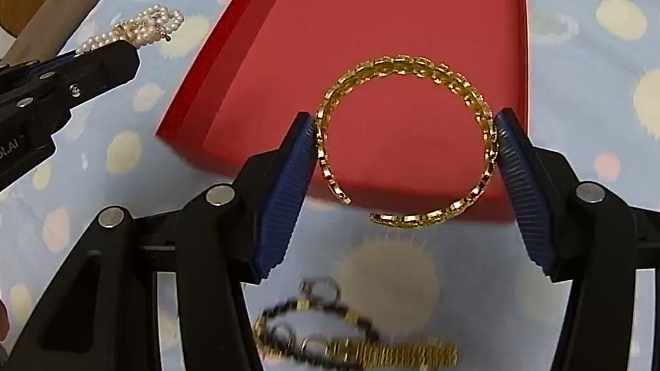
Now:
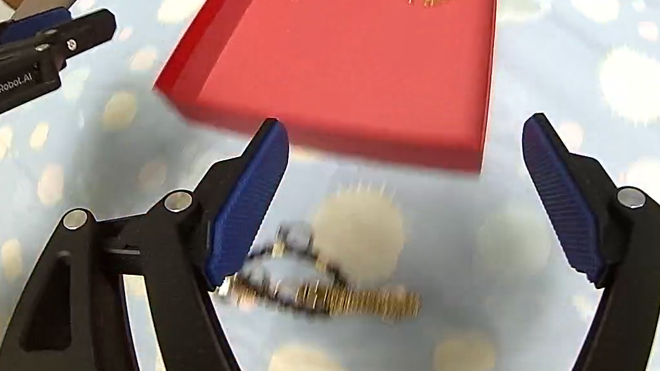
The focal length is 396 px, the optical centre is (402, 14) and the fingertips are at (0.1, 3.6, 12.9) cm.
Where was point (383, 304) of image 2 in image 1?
[419, 355]
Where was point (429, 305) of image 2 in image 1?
[467, 354]
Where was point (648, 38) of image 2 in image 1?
out of view
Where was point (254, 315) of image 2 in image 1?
[281, 370]
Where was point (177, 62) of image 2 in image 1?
[182, 103]
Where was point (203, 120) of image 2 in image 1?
[208, 168]
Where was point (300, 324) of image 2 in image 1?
out of view
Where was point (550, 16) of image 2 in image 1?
[578, 37]
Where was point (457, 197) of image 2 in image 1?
[492, 244]
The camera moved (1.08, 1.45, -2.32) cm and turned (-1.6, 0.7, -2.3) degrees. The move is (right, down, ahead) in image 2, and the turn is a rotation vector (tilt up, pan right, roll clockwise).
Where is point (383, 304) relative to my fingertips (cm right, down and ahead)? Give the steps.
Match in image 1: (419, 355)
Lens distortion: too large to triangulate
Estimated depth ~ 18.1 cm
Right of the camera ~ -1.1 cm
Down from the camera ~ 16.5 cm
Offset = (right, down, depth) - fingertips = (-1.1, 16.5, 18.1) - (0.1, 3.6, 12.9) = (-1.2, 12.9, 5.2) cm
Between the fingers? no
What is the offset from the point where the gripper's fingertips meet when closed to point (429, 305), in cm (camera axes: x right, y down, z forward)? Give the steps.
Match in image 1: (467, 354)
Lens distortion: too large to triangulate
Estimated depth ~ 18.0 cm
Right of the camera ~ 1.5 cm
Down from the camera ~ 16.5 cm
Offset = (right, down, depth) - fingertips = (1.5, 16.5, 18.0) - (0.1, 3.6, 12.9) = (1.4, 12.9, 5.1) cm
Between the fingers? no
